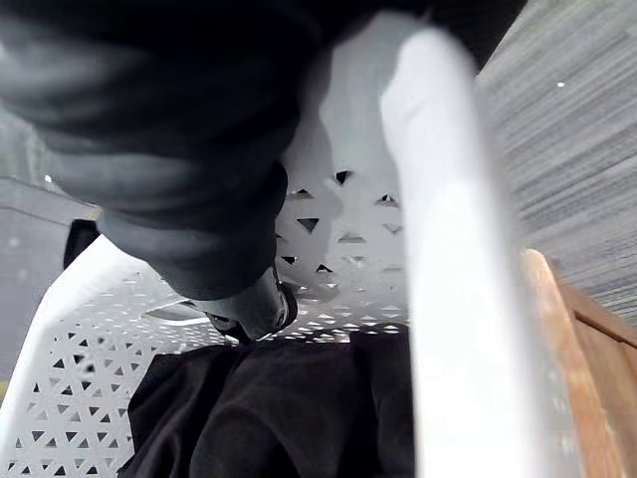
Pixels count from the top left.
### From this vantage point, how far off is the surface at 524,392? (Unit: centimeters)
5.7cm

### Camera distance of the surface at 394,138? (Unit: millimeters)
72mm

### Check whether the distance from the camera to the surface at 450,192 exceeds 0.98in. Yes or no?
yes

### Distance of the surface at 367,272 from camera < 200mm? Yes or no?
yes

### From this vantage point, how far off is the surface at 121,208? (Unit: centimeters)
7.1cm

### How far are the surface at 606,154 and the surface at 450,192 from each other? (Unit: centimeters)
83.2cm

